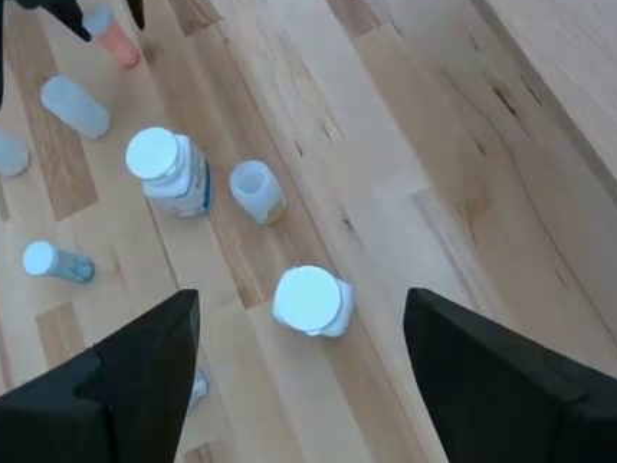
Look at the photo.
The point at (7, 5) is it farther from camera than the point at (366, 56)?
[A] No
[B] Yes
[B]
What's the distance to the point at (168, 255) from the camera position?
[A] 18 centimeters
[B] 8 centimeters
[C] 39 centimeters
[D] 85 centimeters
[C]
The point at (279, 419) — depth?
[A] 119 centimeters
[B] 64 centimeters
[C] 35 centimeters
[C]
